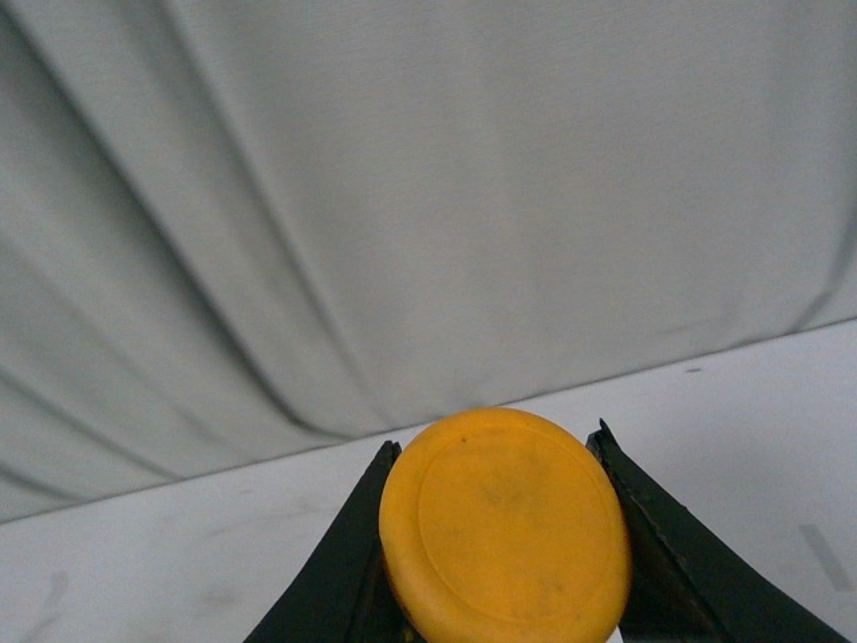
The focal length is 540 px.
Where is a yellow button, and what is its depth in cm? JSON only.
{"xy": [504, 536], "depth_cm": 7.0}
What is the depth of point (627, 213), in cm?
30.6
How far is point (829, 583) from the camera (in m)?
0.286
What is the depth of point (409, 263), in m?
0.318
